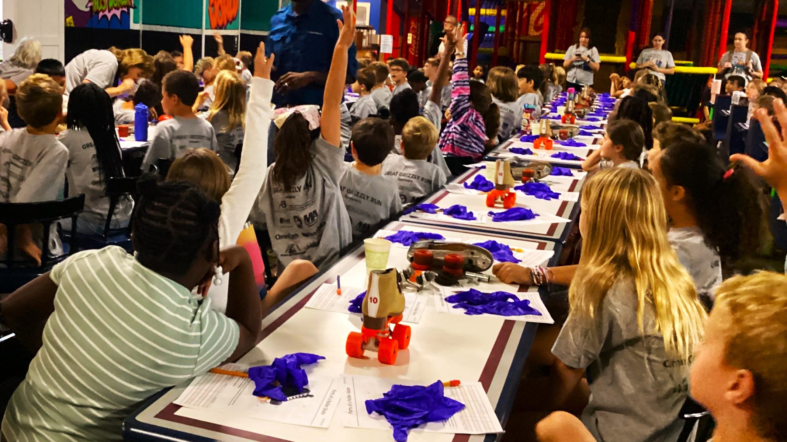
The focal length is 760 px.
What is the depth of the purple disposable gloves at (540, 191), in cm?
404.3
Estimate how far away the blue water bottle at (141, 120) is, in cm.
512.9
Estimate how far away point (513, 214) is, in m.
3.479
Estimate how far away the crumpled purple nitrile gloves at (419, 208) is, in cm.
361.3
